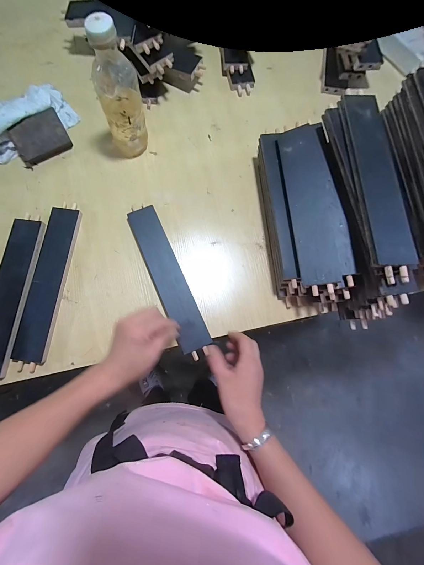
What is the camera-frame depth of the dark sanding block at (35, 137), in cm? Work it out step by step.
Opposite edges: (15, 149), (63, 126)
Real span across the view ≈ 11.0 cm
Span in the image = √((63 − 15)² + (149 − 126)²) = 53 px
Focal length ≈ 240 px
Distance = focal length × real span / span in the image = 240 × 11.0 / 53 = 49.8 cm
